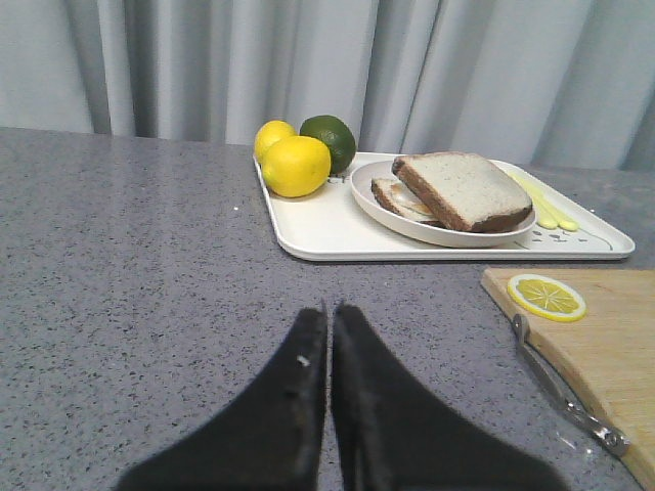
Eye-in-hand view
Any idea how far the surface at column 541, row 23 is from the surface at column 13, row 147? Give it in centimetres. Leave out the unit.
69.8
Could you estimate how far the surface at column 103, row 96 is from the camera? Give it in centimetres. Leave out the unit.
65.1
what is distance of the surface at column 541, row 23 to the camera
Give it in centimetres. Leave out the unit.
71.7
What distance separates the surface at column 532, row 173 from the camera? Give it in centimetres. Leave out the unit.
74.7
The surface at column 250, row 319 or the surface at column 13, row 147: which one is farther away from the camera?
surface at column 13, row 147
Give the depth of the surface at column 587, row 385 relative to the camera. Give it in centimetres. Leave out the unit.
31.3
does the camera sit more than 200 centimeters from the surface at column 509, row 116
True or false?
false
